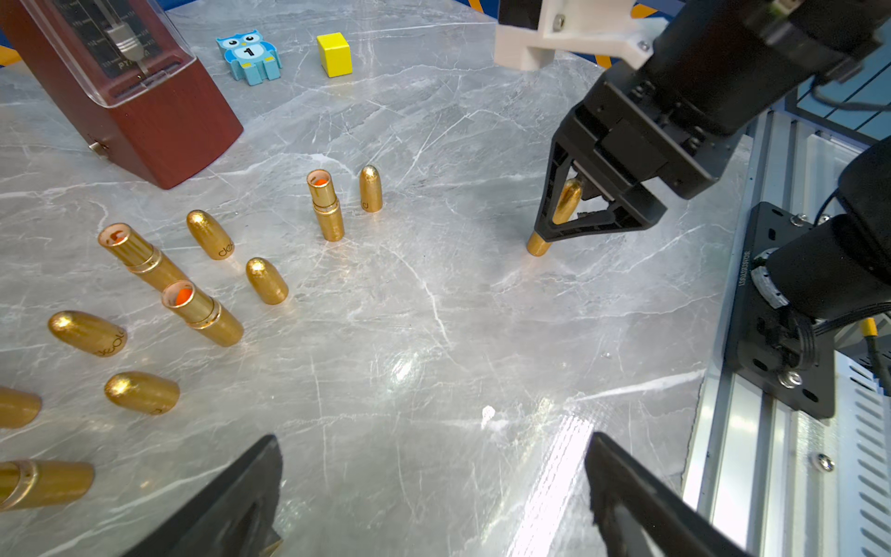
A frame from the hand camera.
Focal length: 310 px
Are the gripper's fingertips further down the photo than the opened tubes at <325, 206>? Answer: Yes.
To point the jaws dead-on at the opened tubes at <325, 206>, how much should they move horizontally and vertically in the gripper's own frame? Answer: The in-plane displacement from the gripper axis to the opened tubes at <325, 206> amounts to 8.1 centimeters to the left and 2.5 centimeters up.
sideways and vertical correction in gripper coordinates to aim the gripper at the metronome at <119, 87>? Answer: The in-plane displacement from the gripper axis to the metronome at <119, 87> amounts to 22.4 centimeters to the left and 9.7 centimeters up.
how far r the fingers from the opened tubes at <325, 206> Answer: From the fingertips, the distance to the opened tubes at <325, 206> comes to 18.2 centimeters.
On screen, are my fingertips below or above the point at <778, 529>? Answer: The fingertips appear above the point at <778, 529> in the camera image.
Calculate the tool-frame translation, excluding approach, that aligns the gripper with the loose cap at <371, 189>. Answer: To center the loose cap at <371, 189> on the tool axis, the gripper moves 5.4 centimeters to the left and 2.8 centimeters up.
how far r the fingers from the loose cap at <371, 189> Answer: From the fingertips, the distance to the loose cap at <371, 189> comes to 20.9 centimeters.
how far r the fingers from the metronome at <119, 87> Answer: From the fingertips, the distance to the metronome at <119, 87> comes to 31.0 centimeters.
